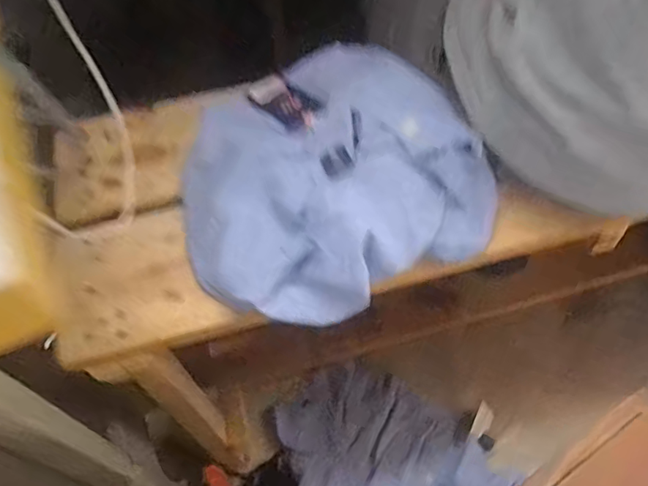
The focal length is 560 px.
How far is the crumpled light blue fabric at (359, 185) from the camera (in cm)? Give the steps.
Opposite edges: (195, 279), (480, 139)
Actual span ≈ 30.5 cm
Span in the image = sqrt((480 - 195)^2 + (279 - 139)^2) = 318 px
Depth = focal length * actual span / span in the image = 560 * 30.5 / 318 = 53.7 cm
